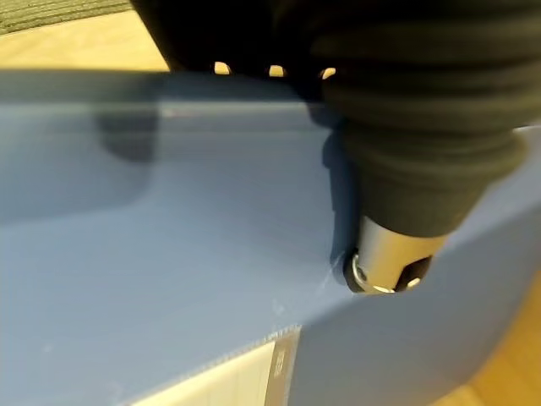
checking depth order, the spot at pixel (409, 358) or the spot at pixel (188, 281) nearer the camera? the spot at pixel (188, 281)
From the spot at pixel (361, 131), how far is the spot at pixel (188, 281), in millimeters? roughly 61 millimetres
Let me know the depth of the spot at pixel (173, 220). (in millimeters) Close to 66 millimetres.
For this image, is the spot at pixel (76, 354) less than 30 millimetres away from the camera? nope
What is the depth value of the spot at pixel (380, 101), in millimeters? The camera is 55 millimetres from the spot at pixel (380, 101).
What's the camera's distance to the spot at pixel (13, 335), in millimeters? Roughly 63 millimetres.
